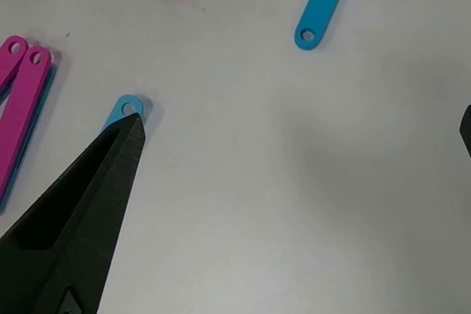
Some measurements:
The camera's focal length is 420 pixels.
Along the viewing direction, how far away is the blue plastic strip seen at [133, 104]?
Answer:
About 281 millimeters.
